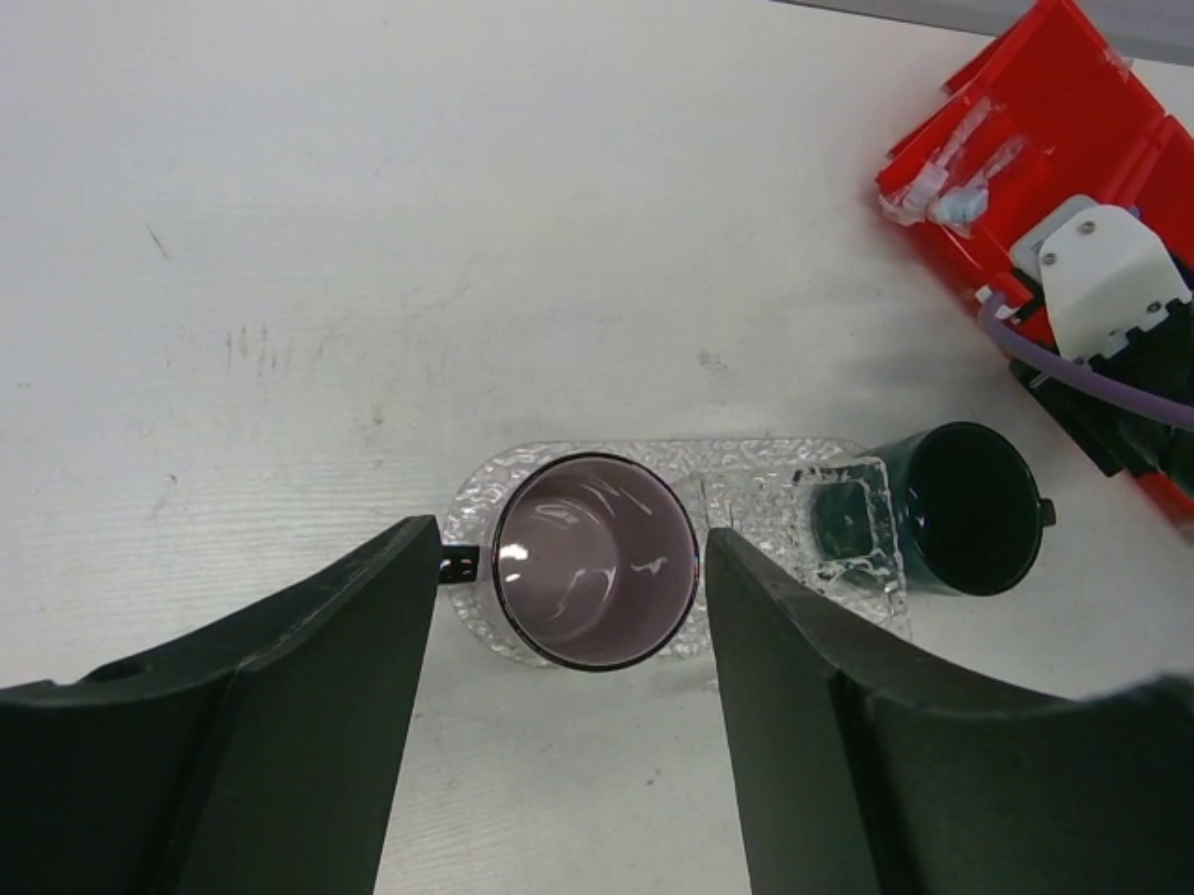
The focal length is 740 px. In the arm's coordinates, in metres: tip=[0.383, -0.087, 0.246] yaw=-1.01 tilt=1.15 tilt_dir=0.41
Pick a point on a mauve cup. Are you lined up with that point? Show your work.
Mauve cup: pixel (586, 558)
Going straight down, the gripper lands at: (458, 584)
Gap right in the image ≈ 0.075 m
Gap up in the image ≈ 0.020 m
Image right, in the arm's axes = (cos(yaw), sin(yaw)) = (cos(-1.01), sin(-1.01)) = (0.532, -0.847)
Image up, in the arm's axes = (-sin(yaw), cos(yaw)) = (0.847, 0.532)
Move = gap right * image right + gap up * image up = 0.075 * (0.532, -0.847) + 0.020 * (0.847, 0.532) = (0.057, -0.053) m
Target = tip + move = (0.383, -0.087) + (0.057, -0.053) = (0.440, -0.140) m
Distance to move = sqrt(0.057^2 + (-0.053)^2) = 0.078 m
Lined up (within 0.02 m)? 0.078 >= 0.02, so no
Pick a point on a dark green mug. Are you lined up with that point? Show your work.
Dark green mug: pixel (972, 511)
Going straight down, the gripper lands at: (458, 584)
Gap right in the image ≈ 0.291 m
Gap up in the image ≈ 0.051 m
Image right, in the arm's axes = (cos(yaw), sin(yaw)) = (cos(-1.01), sin(-1.01)) = (0.532, -0.847)
Image up, in the arm's axes = (-sin(yaw), cos(yaw)) = (0.847, 0.532)
Move = gap right * image right + gap up * image up = 0.291 * (0.532, -0.847) + 0.051 * (0.847, 0.532) = (0.198, -0.219) m
Target = tip + move = (0.383, -0.087) + (0.198, -0.219) = (0.581, -0.306) m
Distance to move = sqrt(0.198^2 + (-0.219)^2) = 0.295 m
Lined up (within 0.02 m)? 0.295 >= 0.02, so no
